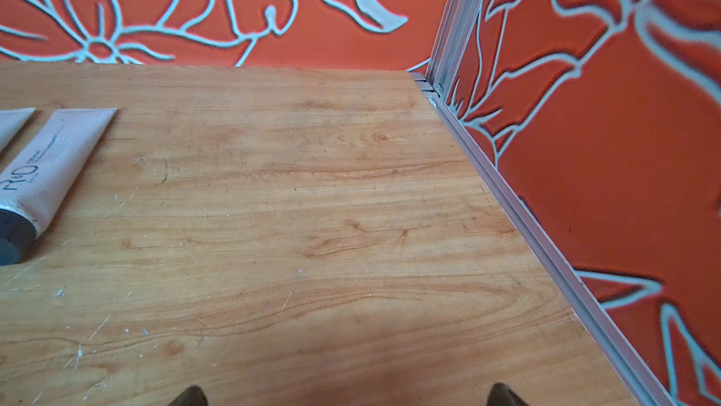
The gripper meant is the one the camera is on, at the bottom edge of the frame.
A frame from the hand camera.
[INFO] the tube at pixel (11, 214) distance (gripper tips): 232 millimeters
